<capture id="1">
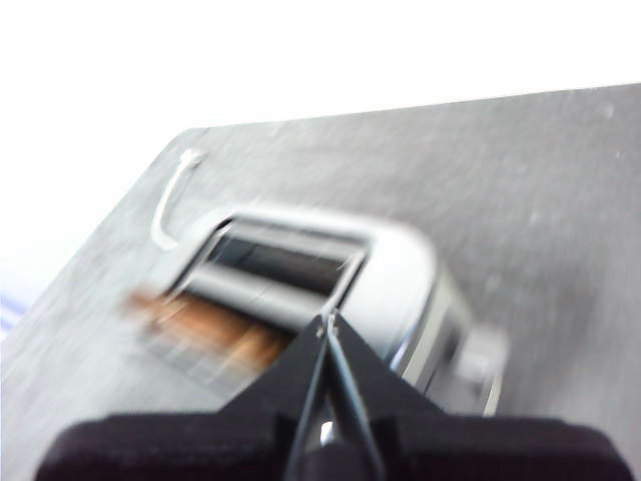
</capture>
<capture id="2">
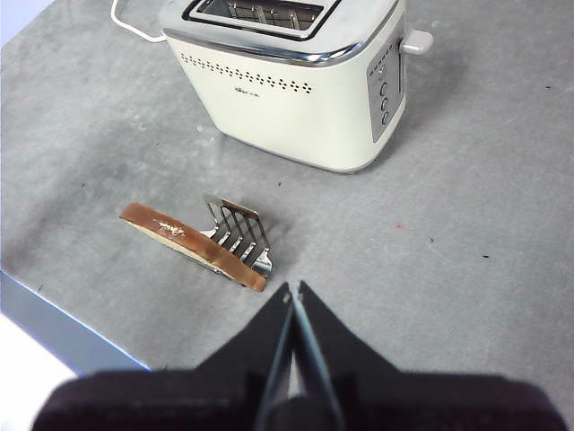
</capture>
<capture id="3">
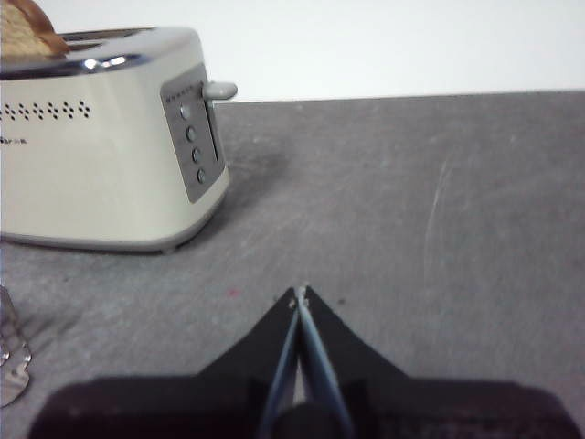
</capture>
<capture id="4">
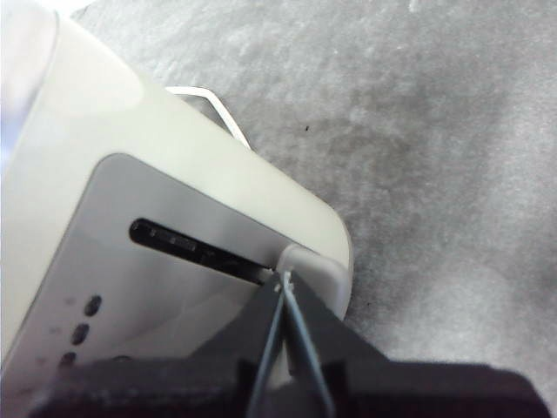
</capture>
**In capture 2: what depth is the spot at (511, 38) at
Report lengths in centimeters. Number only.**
54.6

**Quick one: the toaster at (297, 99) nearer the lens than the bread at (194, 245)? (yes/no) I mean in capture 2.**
no

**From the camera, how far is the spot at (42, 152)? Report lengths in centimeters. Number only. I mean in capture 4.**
9.2

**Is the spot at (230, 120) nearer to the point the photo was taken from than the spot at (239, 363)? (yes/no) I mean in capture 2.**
no

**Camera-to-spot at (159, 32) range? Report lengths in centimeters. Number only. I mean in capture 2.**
75.4

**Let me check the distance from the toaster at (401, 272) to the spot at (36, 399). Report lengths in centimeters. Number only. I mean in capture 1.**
67.4

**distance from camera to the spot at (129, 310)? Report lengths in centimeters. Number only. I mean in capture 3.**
33.3

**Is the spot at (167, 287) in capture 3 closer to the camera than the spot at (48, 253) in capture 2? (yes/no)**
yes

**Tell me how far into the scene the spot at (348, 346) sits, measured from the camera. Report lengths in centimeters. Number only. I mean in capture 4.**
8.5

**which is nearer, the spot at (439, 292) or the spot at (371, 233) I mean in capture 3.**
spot at (439, 292)

